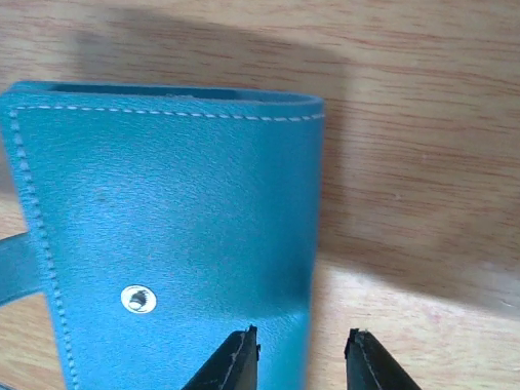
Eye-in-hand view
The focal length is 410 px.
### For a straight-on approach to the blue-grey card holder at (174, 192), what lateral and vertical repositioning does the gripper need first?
left: 2.9 cm and up: 3.6 cm

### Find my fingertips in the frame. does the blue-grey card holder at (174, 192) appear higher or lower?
higher

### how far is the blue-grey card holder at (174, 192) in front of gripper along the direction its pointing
1.2 cm

